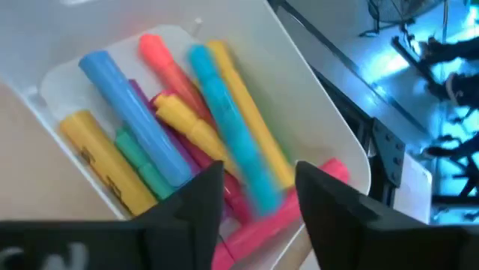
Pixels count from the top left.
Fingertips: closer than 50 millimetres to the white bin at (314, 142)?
no
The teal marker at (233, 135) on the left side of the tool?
yes
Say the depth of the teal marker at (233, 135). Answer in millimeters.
158 millimetres
